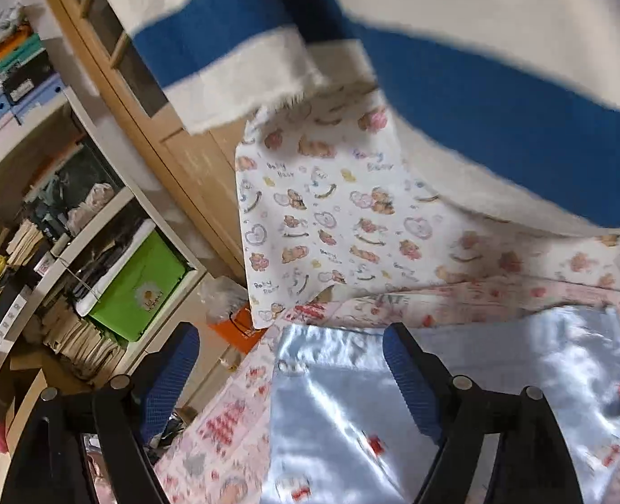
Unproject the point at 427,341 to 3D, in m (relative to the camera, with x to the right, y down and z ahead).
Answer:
(0.099, 0.074, 0.210)

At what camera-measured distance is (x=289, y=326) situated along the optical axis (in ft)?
0.949

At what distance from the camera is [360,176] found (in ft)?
0.915

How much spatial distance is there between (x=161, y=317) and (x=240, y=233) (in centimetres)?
46.1

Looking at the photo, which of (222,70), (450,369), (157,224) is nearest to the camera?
(222,70)

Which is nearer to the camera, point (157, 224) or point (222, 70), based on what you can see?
point (222, 70)

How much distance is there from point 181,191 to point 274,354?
0.942m

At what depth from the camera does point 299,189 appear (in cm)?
34.9

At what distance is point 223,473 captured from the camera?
0.615ft

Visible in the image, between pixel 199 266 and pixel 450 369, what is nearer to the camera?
pixel 450 369

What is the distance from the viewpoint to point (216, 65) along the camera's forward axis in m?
0.156

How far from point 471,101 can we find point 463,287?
189mm

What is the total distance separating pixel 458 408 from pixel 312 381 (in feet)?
0.605

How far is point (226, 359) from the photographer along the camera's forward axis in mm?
1156

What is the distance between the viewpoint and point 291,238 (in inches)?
17.18

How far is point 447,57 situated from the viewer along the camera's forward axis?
84 millimetres

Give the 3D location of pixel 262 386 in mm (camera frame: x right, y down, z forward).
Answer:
(-46, 134, 251)

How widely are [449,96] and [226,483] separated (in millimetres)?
325

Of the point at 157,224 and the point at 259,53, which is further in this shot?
the point at 157,224

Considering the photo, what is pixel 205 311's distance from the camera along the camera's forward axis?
1.061 m

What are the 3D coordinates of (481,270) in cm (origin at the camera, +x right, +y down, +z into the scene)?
(19.0, 2.1, 26.4)

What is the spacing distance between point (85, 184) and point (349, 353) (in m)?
1.011

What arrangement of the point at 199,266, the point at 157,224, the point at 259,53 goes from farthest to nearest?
1. the point at 199,266
2. the point at 157,224
3. the point at 259,53
